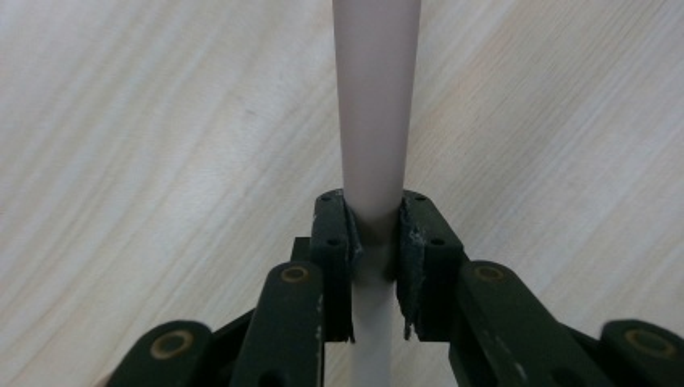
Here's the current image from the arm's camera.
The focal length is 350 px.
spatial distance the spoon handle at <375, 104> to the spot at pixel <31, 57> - 153mm
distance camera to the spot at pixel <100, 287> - 144mm
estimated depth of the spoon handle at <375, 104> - 67mm
